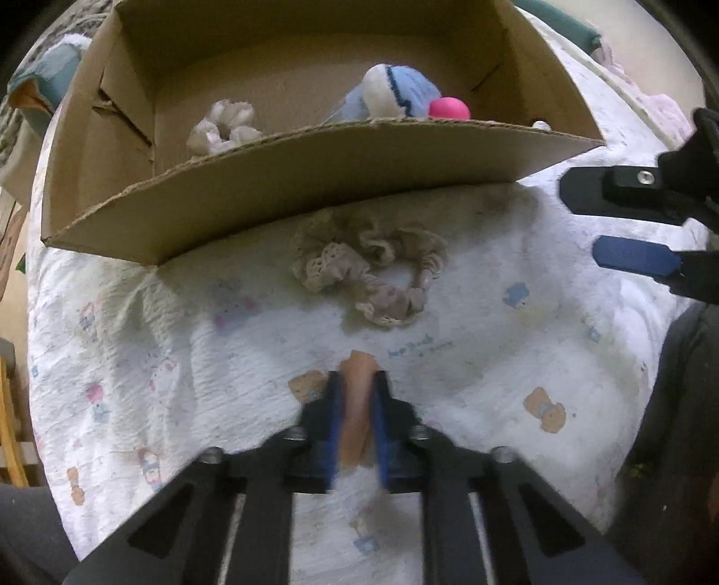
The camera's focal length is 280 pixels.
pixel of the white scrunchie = [224, 126]
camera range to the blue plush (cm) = 10.0
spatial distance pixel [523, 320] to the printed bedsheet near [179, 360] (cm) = 18.5
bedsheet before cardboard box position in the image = [314, 179]
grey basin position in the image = no grey basin in view
